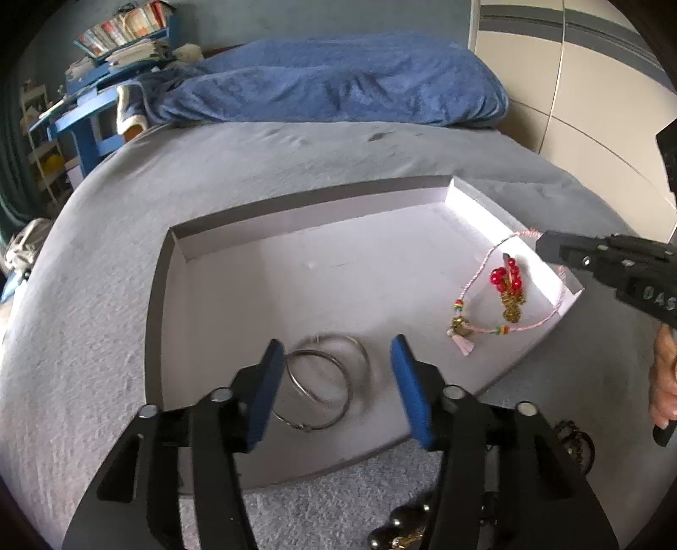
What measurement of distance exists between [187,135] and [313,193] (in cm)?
59.1

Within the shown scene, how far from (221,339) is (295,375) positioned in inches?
2.12

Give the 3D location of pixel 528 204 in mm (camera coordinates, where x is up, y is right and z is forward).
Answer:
(119, 301, 322)

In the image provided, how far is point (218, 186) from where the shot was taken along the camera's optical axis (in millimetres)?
303

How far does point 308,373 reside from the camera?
0.138 meters

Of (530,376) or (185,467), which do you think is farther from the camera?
(530,376)

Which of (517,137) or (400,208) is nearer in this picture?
(400,208)

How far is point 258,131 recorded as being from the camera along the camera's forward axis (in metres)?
0.515

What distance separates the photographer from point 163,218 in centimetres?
25.1

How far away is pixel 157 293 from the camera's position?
0.133m

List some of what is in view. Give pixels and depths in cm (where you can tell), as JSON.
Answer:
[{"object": "grey bed cover", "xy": [381, 169], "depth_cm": 35.3}, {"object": "wire bangles", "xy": [322, 381]}, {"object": "blue blanket", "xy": [339, 85], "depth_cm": 65.0}, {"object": "shallow white tray", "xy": [305, 220], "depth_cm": 22.4}]

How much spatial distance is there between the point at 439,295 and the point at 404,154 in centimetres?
32.8

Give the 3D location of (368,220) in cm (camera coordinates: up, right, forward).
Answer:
(5.6, 2.9, 24.2)

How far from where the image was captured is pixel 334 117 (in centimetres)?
69.4

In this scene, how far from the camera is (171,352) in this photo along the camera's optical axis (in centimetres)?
12.3

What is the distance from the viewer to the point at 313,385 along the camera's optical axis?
5.24 inches

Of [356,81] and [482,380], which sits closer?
[482,380]

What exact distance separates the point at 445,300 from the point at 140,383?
0.218m
